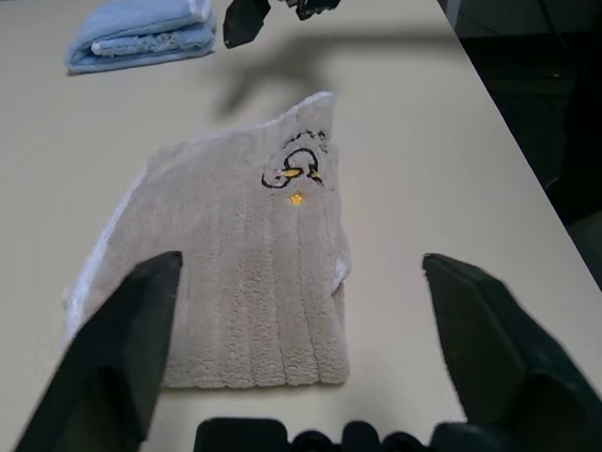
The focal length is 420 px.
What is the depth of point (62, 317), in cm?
23.3
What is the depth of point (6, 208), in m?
0.310
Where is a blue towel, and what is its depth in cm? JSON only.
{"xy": [153, 28], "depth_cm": 44.7}
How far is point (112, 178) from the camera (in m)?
0.325
